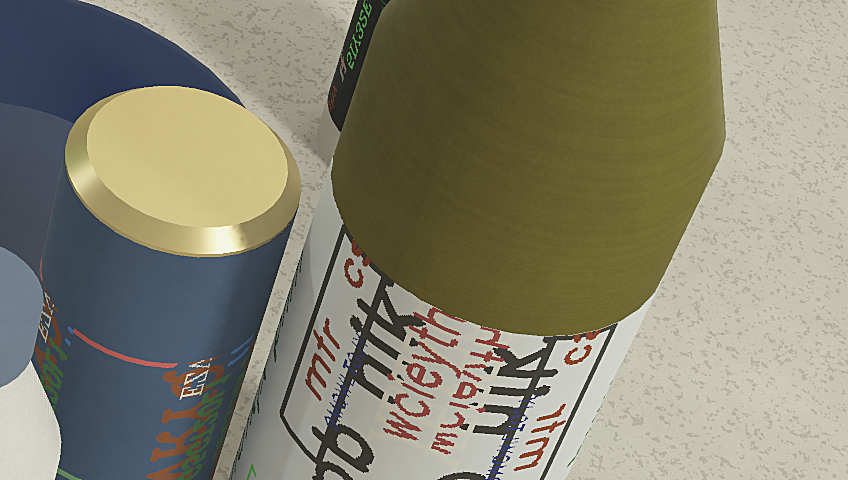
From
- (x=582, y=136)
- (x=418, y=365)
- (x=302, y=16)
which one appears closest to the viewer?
(x=582, y=136)

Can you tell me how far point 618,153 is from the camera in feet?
1.435

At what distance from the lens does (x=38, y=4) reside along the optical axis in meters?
0.698

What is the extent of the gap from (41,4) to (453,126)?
0.292m

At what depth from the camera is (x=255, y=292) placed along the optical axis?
19.91 inches

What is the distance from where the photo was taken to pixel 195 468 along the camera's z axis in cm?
54.5

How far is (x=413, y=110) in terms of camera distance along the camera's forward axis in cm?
44.4

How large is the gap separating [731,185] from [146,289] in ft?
1.031

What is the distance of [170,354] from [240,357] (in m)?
0.023

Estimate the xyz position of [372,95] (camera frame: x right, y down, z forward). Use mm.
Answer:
(-10, -29, 456)

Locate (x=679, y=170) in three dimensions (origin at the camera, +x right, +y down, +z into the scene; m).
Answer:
(0.050, -0.014, 0.448)

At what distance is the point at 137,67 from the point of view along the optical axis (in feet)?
2.284

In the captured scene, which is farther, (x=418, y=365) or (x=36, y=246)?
(x=36, y=246)

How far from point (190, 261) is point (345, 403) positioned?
0.046 meters

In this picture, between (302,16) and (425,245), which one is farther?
(302,16)

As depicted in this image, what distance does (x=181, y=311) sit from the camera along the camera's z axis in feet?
1.628

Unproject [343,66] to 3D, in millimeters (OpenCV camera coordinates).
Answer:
(-25, -53, 695)

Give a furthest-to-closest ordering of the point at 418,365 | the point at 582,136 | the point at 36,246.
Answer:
the point at 36,246
the point at 418,365
the point at 582,136

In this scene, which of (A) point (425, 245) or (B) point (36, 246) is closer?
(A) point (425, 245)

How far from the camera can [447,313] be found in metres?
0.463

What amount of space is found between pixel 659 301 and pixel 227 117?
0.234 m

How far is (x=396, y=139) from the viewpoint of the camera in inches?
17.68

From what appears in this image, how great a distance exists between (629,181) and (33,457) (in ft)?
0.439
